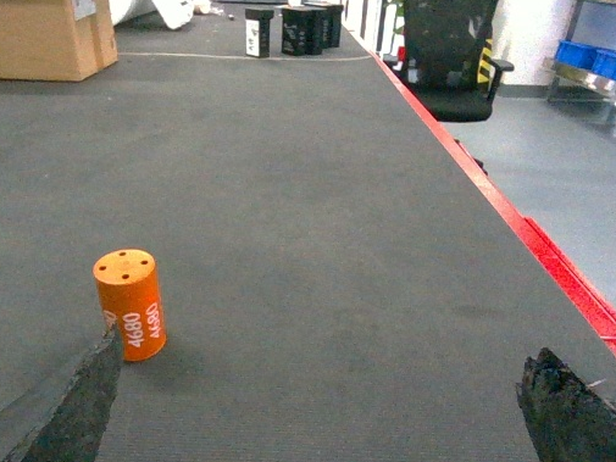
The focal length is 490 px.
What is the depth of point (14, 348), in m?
0.403
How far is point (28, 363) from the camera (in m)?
0.389
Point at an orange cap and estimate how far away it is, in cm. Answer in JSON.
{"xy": [126, 272], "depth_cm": 36.1}
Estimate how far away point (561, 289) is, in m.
0.491
